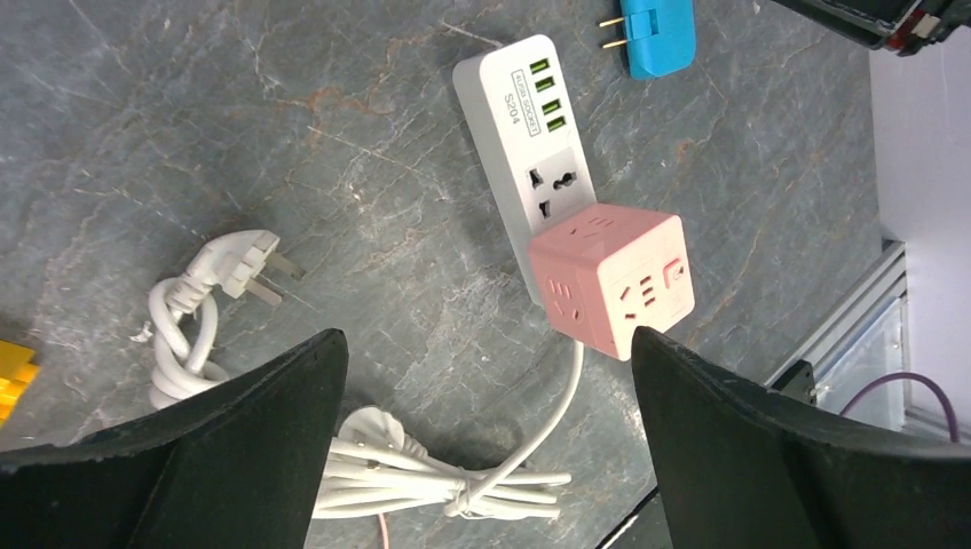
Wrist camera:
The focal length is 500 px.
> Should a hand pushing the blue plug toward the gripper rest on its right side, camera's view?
yes
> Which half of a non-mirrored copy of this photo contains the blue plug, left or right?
right
